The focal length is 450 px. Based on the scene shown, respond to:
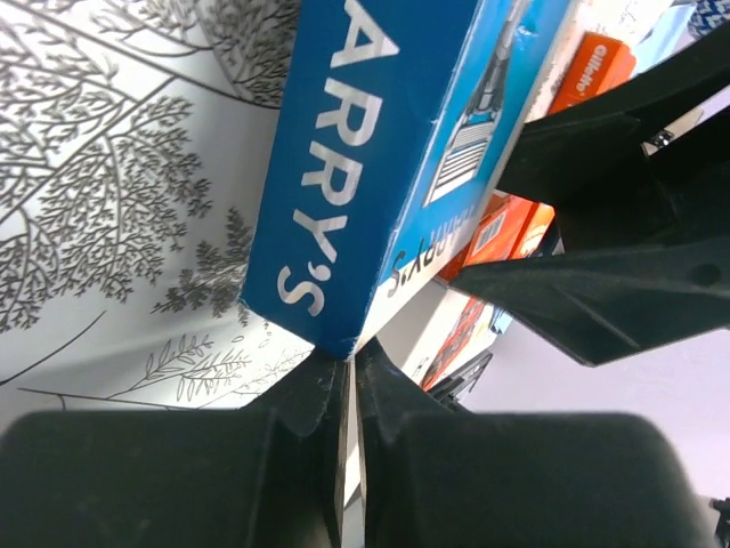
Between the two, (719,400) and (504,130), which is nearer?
(504,130)

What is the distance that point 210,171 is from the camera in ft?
0.348

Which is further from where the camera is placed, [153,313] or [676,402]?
[676,402]

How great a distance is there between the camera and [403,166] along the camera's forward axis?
0.090 meters

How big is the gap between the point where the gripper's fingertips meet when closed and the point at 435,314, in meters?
0.069

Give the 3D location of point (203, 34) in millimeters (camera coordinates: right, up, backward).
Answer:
(-30, 48, -87)

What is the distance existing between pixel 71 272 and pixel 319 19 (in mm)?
71

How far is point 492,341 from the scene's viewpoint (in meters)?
0.799

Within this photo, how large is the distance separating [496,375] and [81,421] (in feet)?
3.033

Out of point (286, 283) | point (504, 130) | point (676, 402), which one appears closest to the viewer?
point (286, 283)

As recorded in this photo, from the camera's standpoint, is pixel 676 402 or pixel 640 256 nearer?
pixel 640 256

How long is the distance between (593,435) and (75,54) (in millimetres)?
88

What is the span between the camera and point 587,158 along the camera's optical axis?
0.657 ft

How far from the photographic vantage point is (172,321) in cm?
12.2

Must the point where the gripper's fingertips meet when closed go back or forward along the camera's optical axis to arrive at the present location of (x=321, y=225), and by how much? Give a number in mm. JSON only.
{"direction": "back", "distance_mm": 48}

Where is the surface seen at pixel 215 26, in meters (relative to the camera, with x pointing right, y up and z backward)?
(-0.028, 0.050, -0.088)

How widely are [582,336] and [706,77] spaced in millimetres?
108

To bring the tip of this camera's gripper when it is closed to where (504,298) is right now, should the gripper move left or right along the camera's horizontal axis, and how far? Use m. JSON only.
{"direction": "right", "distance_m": 0.059}

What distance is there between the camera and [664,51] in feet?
1.819

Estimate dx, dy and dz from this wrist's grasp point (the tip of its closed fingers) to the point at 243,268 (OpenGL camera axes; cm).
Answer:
(-3.3, 2.1, 1.5)

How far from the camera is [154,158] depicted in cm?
9.3

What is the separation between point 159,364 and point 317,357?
0.166 ft

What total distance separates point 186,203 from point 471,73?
0.069 metres

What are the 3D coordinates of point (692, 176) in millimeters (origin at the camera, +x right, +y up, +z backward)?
(141, 42, -185)

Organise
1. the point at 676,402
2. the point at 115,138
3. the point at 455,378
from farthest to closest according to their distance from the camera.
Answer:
the point at 676,402 > the point at 455,378 > the point at 115,138

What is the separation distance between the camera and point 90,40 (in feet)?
0.239

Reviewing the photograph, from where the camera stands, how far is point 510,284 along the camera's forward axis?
0.163m
